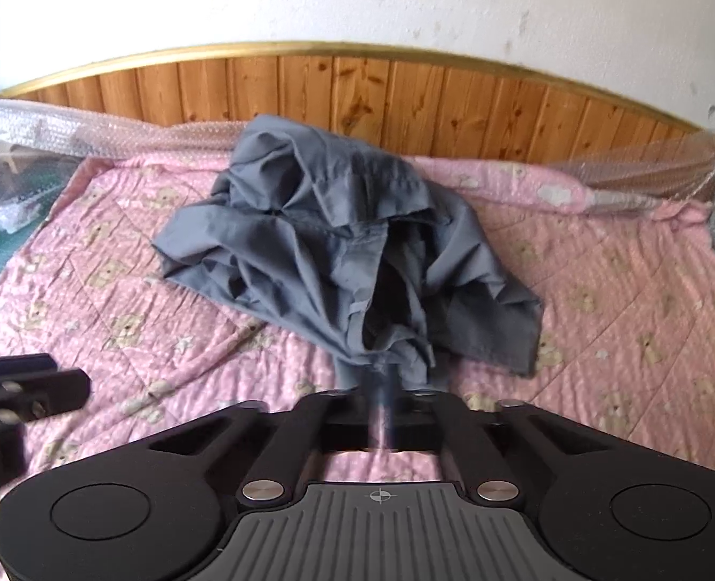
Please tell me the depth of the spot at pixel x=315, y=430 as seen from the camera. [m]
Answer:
Looking through the camera, the spot at pixel x=315, y=430 is about 0.079 meters away.
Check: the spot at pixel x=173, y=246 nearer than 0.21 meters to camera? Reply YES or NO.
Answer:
NO
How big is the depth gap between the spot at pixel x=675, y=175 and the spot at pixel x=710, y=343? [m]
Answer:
The depth gap between the spot at pixel x=710, y=343 and the farther spot at pixel x=675, y=175 is 0.166 meters.
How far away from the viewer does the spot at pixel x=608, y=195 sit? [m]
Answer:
The z-distance from the camera to the spot at pixel x=608, y=195 is 0.618 meters.
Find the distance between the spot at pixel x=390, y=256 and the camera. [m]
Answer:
The estimated depth of the spot at pixel x=390, y=256 from the camera is 0.459 meters.
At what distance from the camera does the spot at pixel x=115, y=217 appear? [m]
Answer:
The spot at pixel x=115, y=217 appears at a camera distance of 0.583 meters.
